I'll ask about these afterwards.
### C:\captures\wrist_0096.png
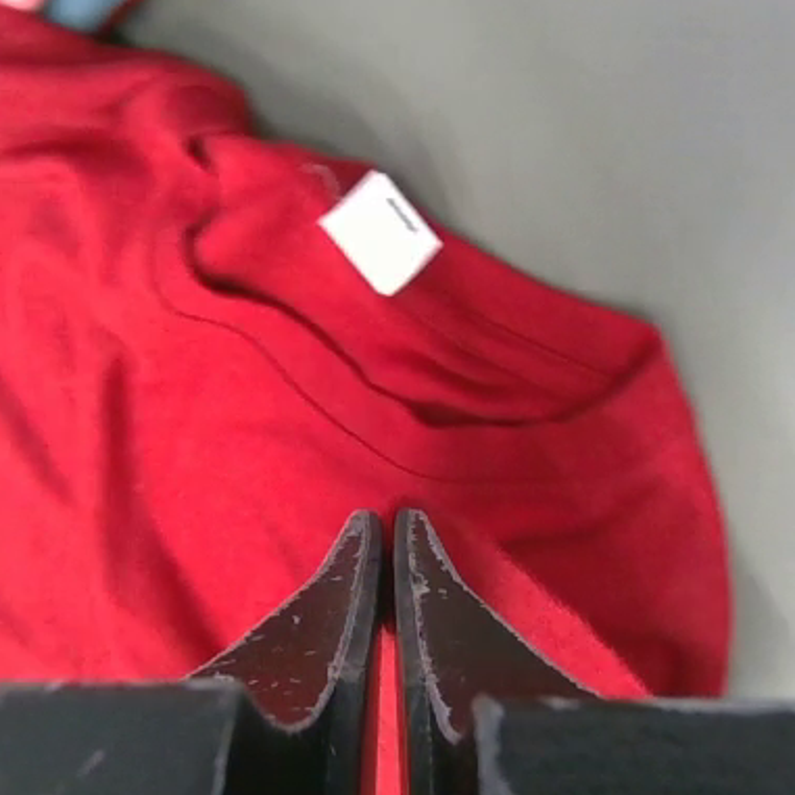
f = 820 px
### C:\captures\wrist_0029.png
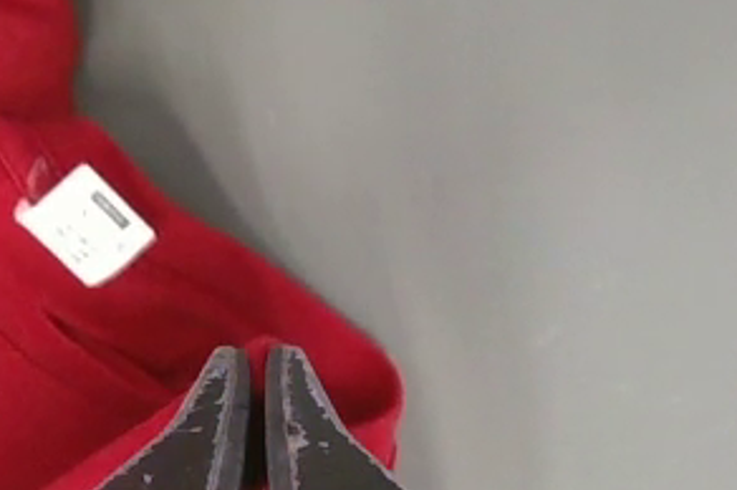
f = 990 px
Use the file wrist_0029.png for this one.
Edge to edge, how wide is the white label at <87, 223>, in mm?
25 mm.
